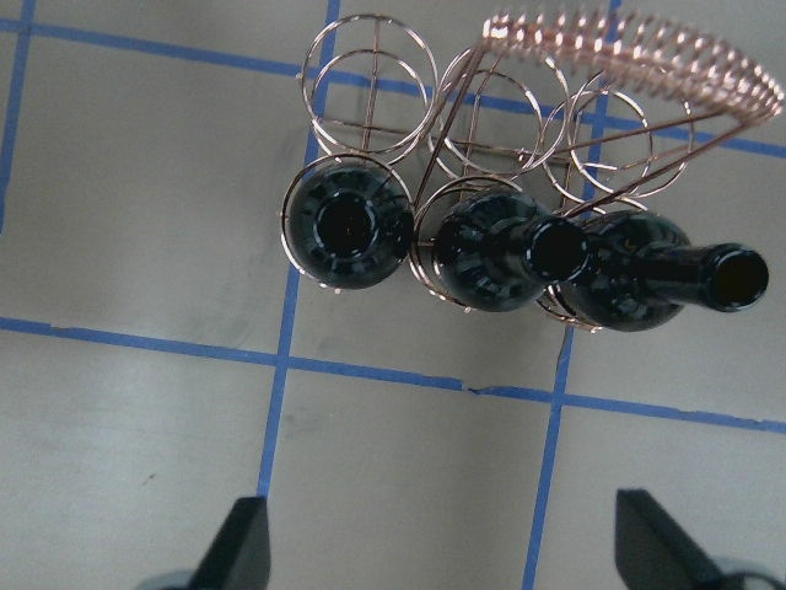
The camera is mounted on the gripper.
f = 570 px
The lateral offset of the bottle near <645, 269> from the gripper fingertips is 11 centimeters to the right.
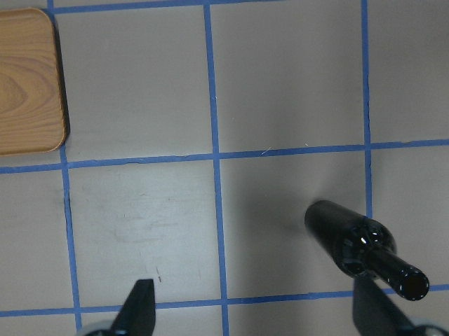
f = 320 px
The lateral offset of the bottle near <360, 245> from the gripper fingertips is 13 centimeters to the right.
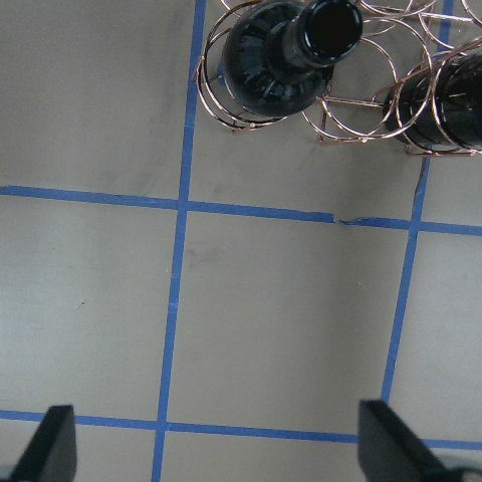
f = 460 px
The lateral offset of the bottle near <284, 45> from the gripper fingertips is 4 centimeters to the right.
